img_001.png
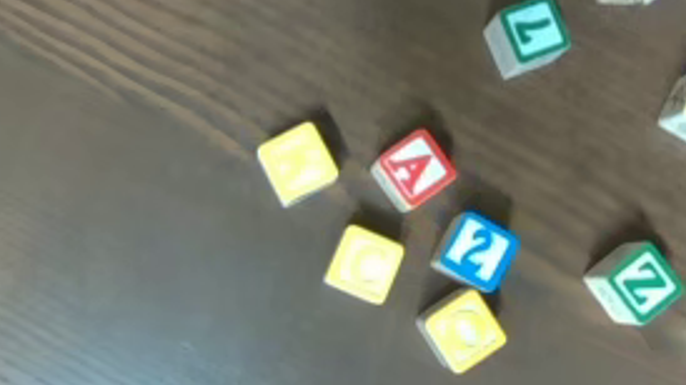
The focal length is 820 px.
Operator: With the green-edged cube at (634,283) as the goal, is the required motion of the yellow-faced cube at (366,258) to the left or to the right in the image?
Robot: Right.
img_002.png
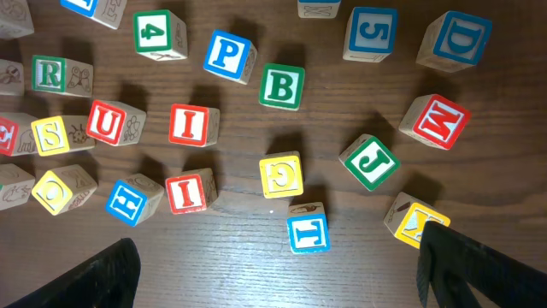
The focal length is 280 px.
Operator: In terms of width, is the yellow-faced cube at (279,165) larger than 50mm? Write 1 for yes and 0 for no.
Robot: 0
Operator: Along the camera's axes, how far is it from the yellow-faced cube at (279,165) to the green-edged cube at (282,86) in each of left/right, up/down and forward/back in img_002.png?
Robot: 2mm to the right / 57mm up / 6mm back.
